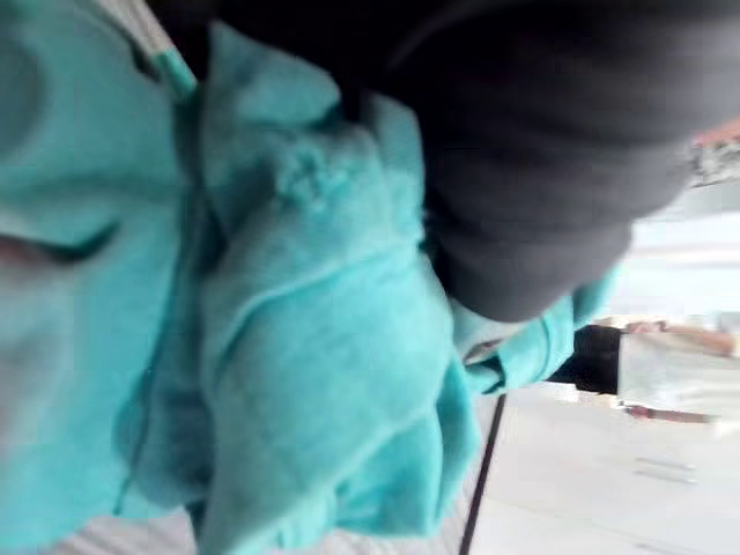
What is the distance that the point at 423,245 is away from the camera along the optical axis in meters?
0.078

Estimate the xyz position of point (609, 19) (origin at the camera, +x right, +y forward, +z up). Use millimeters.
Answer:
(41, 62, 49)

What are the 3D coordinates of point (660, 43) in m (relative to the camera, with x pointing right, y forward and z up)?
(0.053, 0.065, 0.047)

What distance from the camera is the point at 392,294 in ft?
0.216

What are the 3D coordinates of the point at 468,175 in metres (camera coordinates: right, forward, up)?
(0.018, 0.071, 0.023)

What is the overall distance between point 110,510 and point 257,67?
0.092 m

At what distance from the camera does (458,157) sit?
0.071 m

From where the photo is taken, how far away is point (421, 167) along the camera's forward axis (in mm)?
71

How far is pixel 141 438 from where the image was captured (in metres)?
0.069

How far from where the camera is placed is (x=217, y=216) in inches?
2.42

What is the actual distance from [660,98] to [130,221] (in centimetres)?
10.1

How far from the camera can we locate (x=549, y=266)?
81 mm

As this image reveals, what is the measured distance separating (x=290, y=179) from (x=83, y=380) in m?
0.051

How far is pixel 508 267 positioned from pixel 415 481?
0.050 m

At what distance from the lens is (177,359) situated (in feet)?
0.207

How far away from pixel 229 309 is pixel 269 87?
0.139 feet

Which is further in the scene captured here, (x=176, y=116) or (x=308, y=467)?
(x=176, y=116)

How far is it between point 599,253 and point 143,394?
0.330ft

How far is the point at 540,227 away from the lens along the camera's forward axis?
0.075 metres
